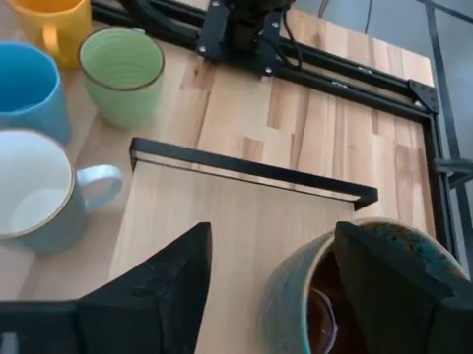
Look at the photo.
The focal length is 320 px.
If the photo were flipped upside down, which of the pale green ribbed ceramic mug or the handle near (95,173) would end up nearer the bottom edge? the pale green ribbed ceramic mug
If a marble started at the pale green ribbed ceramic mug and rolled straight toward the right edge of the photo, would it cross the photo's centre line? yes
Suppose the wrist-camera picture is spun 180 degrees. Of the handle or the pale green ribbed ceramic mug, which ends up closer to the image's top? the handle
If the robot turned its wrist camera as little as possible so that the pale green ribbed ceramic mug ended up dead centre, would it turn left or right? left
